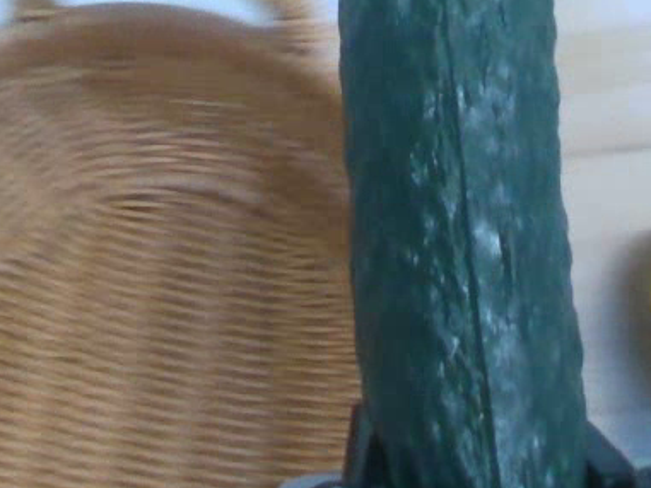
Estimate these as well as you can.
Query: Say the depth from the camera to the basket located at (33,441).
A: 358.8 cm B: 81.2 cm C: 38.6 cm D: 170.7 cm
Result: C
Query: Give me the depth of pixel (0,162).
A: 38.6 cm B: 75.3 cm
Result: A
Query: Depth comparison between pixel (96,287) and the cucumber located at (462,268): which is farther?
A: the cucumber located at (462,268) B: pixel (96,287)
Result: B
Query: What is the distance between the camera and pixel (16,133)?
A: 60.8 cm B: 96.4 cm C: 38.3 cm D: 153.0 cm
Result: C
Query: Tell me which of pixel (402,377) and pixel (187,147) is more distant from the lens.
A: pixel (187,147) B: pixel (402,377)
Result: A
